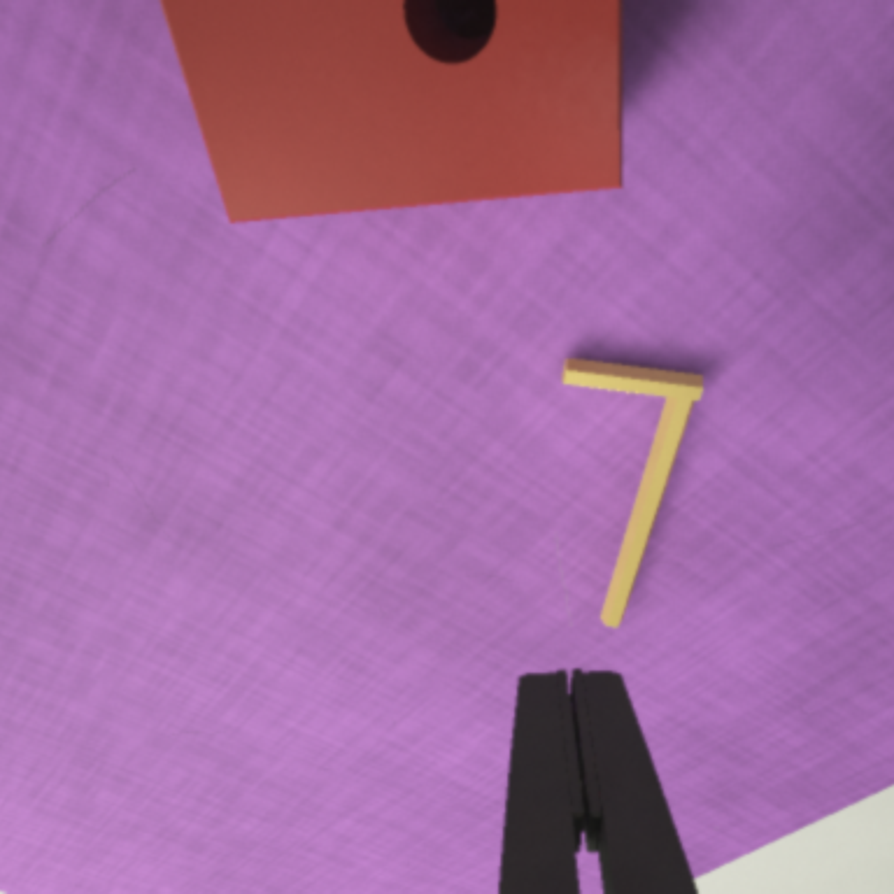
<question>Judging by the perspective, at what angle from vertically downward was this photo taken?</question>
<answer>About 35 deg.</answer>
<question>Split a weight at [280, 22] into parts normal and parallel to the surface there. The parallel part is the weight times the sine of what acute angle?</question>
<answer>About 0 deg.</answer>
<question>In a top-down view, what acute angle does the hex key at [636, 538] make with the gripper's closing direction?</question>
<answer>About 82 deg.</answer>
